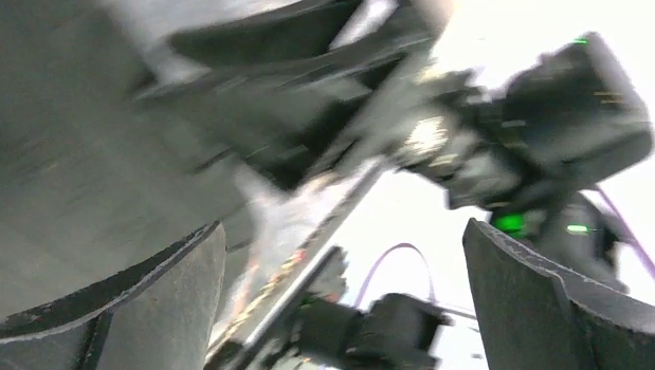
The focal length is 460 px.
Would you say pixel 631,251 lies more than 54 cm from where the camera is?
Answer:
nope
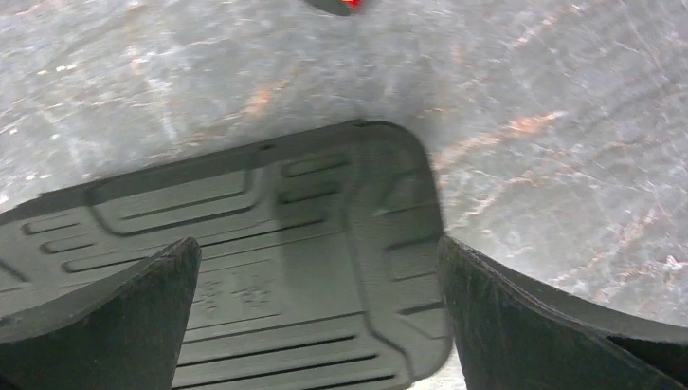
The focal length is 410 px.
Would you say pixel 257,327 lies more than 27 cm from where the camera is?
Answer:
nope
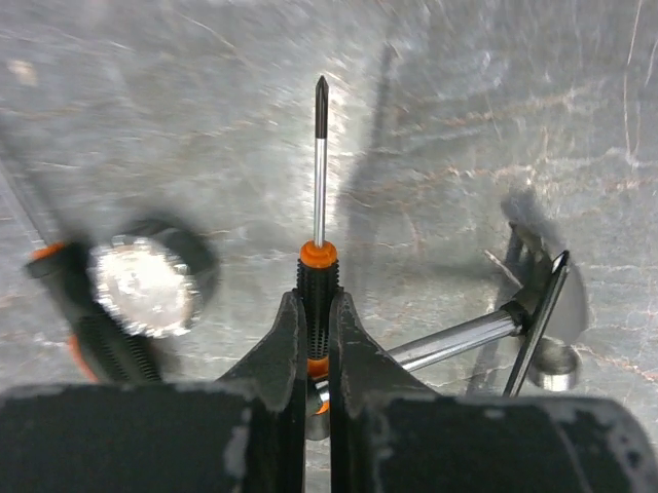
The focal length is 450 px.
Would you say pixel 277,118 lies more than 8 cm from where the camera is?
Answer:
yep
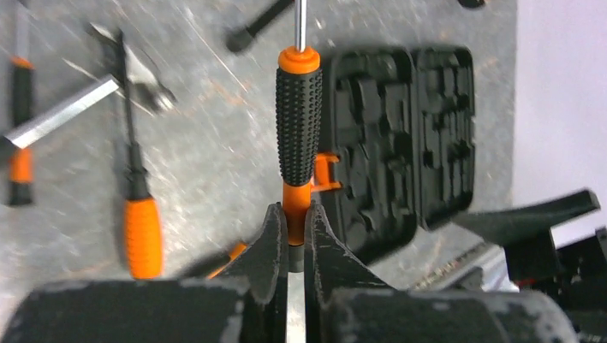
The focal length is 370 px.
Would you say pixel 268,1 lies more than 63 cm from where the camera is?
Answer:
nope
